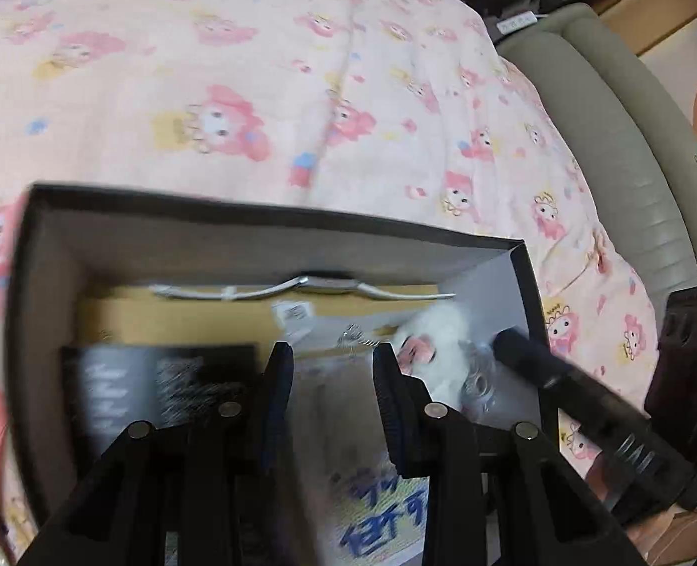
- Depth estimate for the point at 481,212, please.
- About 14.6 in.
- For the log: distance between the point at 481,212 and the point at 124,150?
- Approximately 15.6 in.
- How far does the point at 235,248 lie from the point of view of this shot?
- About 5.3 in.
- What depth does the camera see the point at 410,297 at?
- Roughly 9.8 in.
